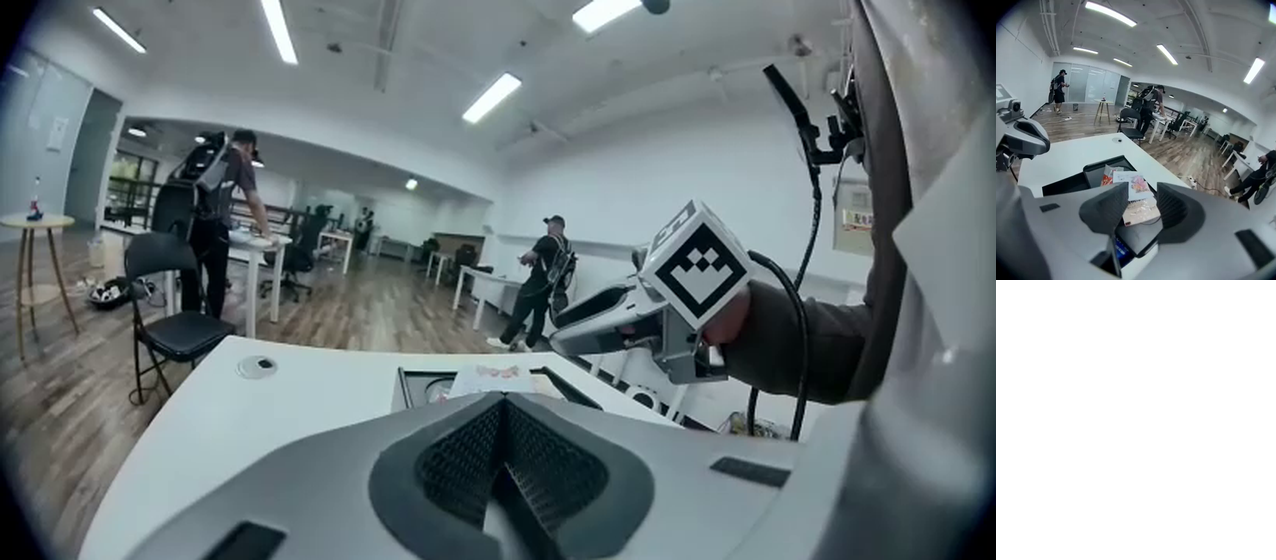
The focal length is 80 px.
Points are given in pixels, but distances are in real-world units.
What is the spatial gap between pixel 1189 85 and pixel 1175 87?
74.7 cm

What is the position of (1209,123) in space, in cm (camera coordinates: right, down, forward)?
(477.4, -113.0, 419.4)

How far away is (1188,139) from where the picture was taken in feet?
11.04

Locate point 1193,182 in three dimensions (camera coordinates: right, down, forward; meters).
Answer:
(1.087, 0.819, 1.270)

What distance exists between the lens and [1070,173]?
25.1 centimetres

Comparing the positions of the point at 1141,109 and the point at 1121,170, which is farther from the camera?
the point at 1141,109

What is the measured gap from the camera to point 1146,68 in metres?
4.29

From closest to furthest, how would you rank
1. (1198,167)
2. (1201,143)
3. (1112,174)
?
(1112,174)
(1198,167)
(1201,143)

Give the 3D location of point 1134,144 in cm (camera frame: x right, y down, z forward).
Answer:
(-1.2, 3.0, 52.4)

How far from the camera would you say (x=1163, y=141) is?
98.35 inches

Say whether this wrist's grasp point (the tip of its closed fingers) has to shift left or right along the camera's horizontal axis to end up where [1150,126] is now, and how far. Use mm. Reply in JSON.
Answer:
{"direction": "right", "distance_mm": 622}

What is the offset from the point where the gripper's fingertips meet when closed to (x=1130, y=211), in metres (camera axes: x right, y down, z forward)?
(-0.016, 0.089, 0.030)

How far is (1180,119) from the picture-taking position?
264.6 centimetres

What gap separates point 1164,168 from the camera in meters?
0.39

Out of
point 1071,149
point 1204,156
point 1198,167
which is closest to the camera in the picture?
point 1071,149

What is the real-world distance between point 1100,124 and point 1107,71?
429.7cm

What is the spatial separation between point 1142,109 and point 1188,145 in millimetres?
2279

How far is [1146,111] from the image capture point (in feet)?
5.80

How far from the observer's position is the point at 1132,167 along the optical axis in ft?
0.84

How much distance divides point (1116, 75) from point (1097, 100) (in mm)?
4102

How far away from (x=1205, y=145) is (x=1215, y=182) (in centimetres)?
277.4

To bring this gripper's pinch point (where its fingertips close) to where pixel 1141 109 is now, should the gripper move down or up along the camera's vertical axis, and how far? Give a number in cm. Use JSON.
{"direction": "up", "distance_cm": 72.9}

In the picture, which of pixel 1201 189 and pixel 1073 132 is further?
pixel 1073 132

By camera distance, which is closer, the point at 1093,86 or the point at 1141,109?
the point at 1141,109

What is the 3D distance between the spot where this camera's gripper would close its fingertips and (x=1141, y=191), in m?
0.10

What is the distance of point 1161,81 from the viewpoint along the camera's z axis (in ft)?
12.77

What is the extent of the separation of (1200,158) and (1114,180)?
290.3 cm
